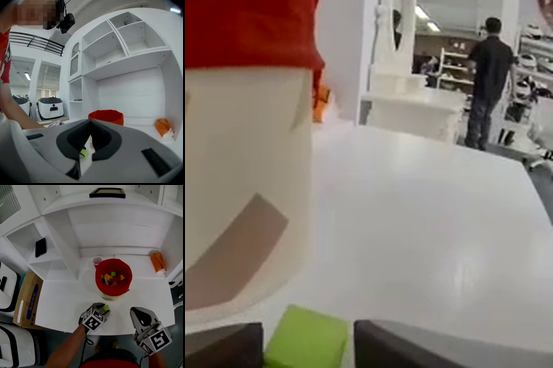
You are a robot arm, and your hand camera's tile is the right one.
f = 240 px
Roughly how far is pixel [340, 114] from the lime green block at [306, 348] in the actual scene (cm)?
They're about 52.5 centimetres apart.
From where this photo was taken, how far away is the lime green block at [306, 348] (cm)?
The lime green block at [306, 348] sits about 8.2 centimetres away.
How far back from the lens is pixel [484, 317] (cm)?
It's about 14.9 centimetres away.
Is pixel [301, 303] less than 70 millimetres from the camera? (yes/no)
no
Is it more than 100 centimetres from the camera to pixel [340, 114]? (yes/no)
no
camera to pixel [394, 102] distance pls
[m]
Pixel [394, 102] sits about 1.097 metres away.
